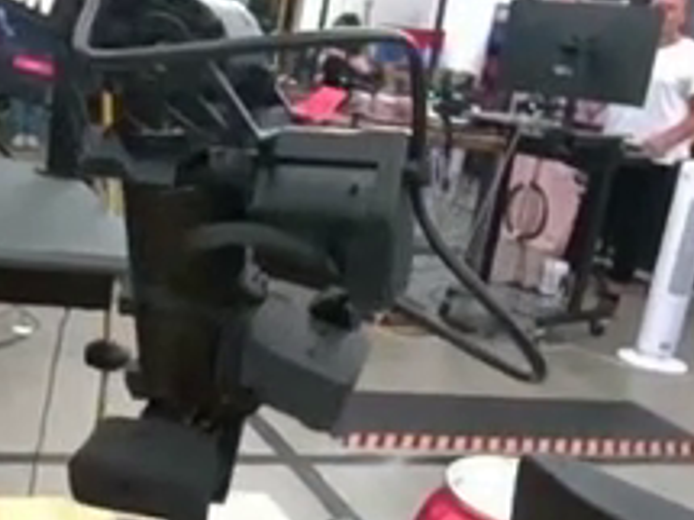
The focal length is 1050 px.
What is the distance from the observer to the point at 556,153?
182.20 inches

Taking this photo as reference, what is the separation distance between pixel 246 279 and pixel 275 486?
2.448 metres

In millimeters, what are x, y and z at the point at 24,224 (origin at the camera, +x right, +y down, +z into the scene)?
(-362, -41, 1129)

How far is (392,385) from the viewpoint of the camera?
3.833 metres

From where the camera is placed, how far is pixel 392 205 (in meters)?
0.462

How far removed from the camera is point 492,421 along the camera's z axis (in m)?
3.665

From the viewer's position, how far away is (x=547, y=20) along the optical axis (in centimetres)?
458.6

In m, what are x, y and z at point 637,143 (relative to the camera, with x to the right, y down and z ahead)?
(1.174, -0.478, 4.710)

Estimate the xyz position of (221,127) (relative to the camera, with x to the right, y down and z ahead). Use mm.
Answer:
(-57, -59, 464)

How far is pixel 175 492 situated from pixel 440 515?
0.191 m

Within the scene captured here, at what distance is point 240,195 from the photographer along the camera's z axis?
47.3cm

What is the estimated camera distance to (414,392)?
3804 mm

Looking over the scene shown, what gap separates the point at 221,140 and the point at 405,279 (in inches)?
4.12

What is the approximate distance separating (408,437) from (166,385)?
2.931 metres

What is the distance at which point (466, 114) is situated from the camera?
4957 millimetres

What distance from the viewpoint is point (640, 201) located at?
516.1 centimetres
